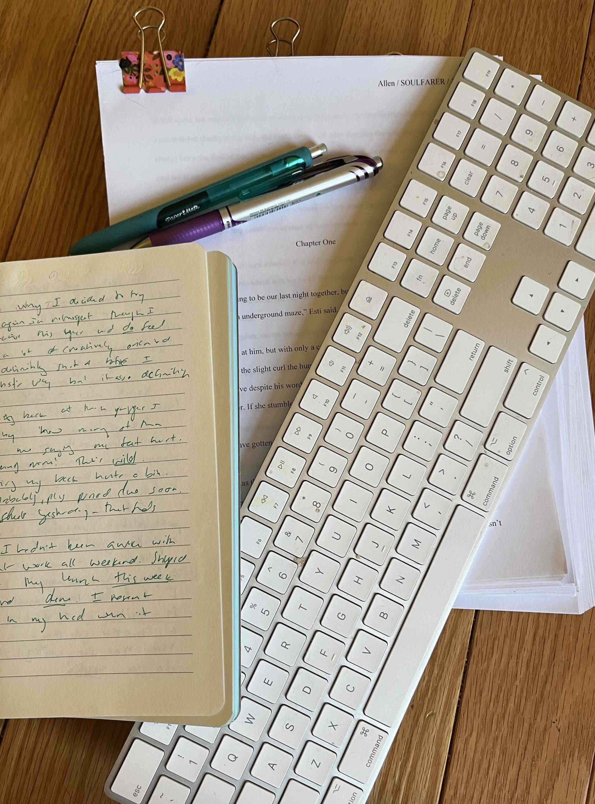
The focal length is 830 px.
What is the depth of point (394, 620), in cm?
38.0
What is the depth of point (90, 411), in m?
0.389
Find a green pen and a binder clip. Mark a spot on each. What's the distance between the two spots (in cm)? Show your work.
Green pen: pixel (203, 200), depth ≈ 42.8 cm
Binder clip: pixel (153, 62), depth ≈ 43.0 cm
Offset across the image ≈ 7.7 cm
Depth offset = 43.0 - 42.8 = 0.2 cm
Straight-line distance = sqrt(offset across the image^2 + depth offset^2) = sqrt(7.7^2 + 0.2^2) = 7.7 cm
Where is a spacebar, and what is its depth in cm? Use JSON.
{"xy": [425, 618], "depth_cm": 38.0}
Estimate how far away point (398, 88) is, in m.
0.442
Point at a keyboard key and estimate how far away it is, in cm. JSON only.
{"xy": [488, 387], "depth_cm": 40.0}
